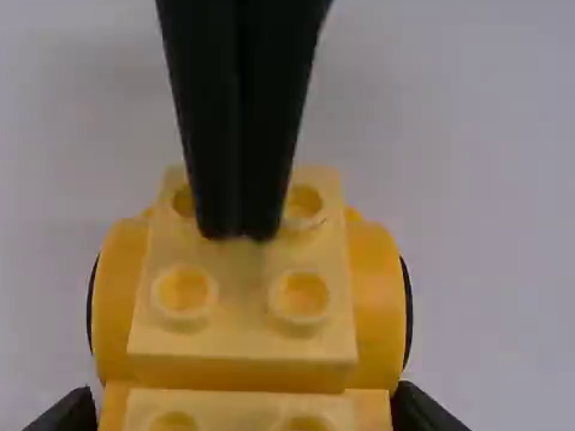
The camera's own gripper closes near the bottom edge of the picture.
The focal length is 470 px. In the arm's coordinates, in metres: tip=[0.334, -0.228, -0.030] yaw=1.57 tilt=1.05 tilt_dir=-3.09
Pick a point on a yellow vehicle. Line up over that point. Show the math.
Yellow vehicle: at (242, 356)
Spot straight below the gripper: (242, 412)
Offset right in the image ≈ 0.003 m
Offset up in the image ≈ -0.002 m
Image right, in the arm's axes = (cos(yaw), sin(yaw)) = (cos(1.57), sin(1.57)) = (0.001, 1.000)
Image up, in the arm's axes = (-sin(yaw), cos(yaw)) = (-1.000, 0.001)
Move = offset right × image right + offset up × image up = 0.003 × (0.001, 1.000) + (-0.002) × (-1.000, 0.001) = (0.002, 0.003) m
New position = tip + move = (0.334, -0.228) + (0.002, 0.003) = (0.336, -0.225) m
Length of the move = √(0.002² + 0.003²) = 0.004 m
Lined up to begin with (within 0.02 m)? 0.004 < 0.02, so yes
